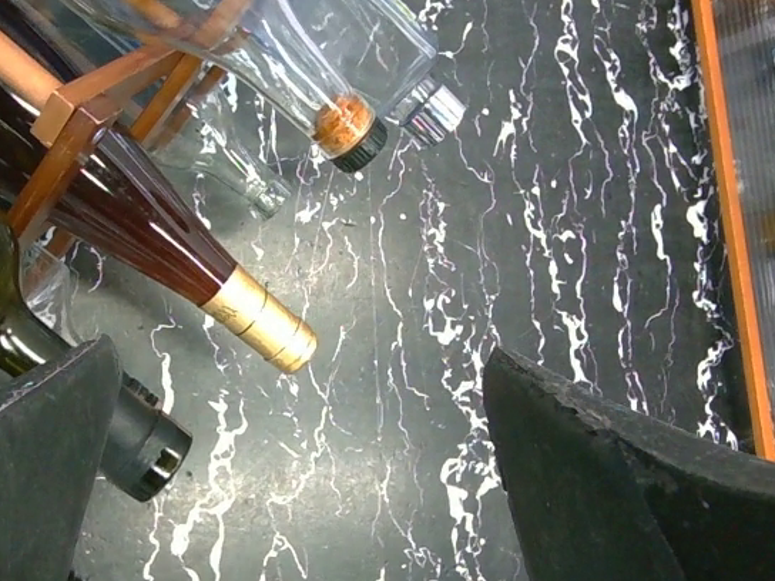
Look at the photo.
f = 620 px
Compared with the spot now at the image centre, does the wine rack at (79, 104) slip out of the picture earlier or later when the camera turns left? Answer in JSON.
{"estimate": "later"}
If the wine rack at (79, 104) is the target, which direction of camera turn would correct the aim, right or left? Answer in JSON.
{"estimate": "left"}
